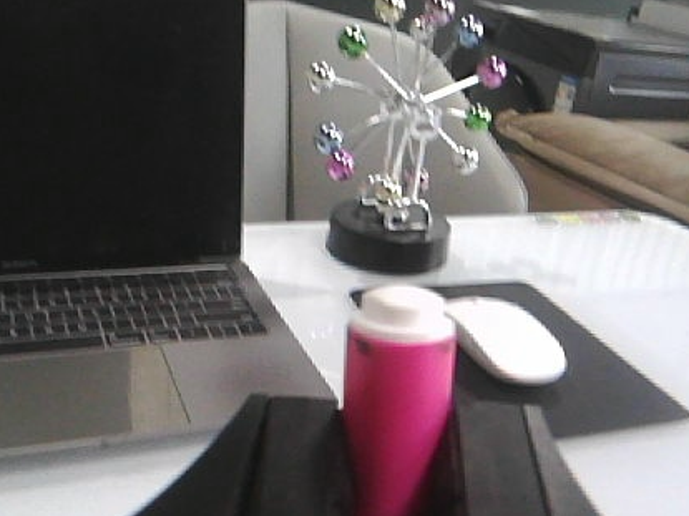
[INFO] range to the spot at (233,161) (millimeters): 627
[INFO] the spot at (17,24) or the spot at (470,498) nearer camera: spot at (470,498)
[INFO] which farther the spot at (547,355) or the spot at (15,475): spot at (547,355)
[INFO] lens-to-spot at (22,272) distance (millimeters): 579
[INFO] the spot at (138,58) depth estimate (millimeters): 583
